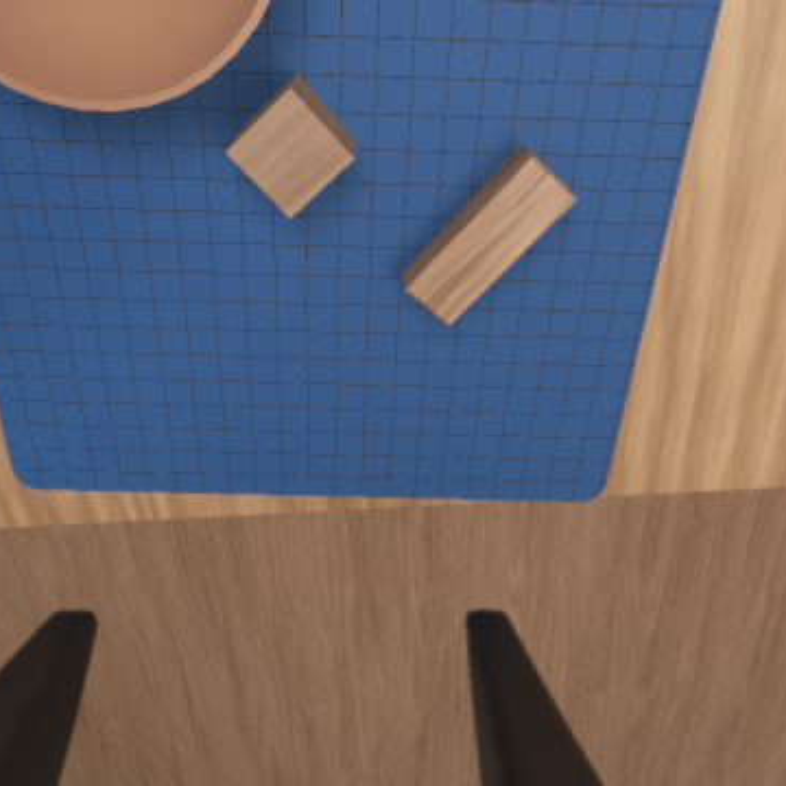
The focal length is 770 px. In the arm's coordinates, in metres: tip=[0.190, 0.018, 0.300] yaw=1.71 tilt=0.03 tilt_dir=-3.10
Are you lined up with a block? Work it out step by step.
Block: at (293, 147)
Spot straight below the gripper: (334, 169)
Offset right in the picture: about -0.014 m
Offset up in the picture: about 0.007 m
Picture right, in the arm's axes = (cos(yaw), sin(yaw)) = (cos(1.71), sin(1.71)) = (-0.139, 0.990)
Picture up, in the arm's axes = (-sin(yaw), cos(yaw)) = (-0.990, -0.139)
Move = offset right * picture right + offset up * picture up = -0.014 * (-0.139, 0.990) + 0.007 * (-0.990, -0.139) = (-0.005, -0.015) m
Target = tip + move = (0.190, 0.018) + (-0.005, -0.015) = (0.185, 0.003) m
Distance to move = sqrt((-0.005)^2 + (-0.015)^2) = 0.016 m
Lined up (within 0.02 m)? 0.016 < 0.02, so yes
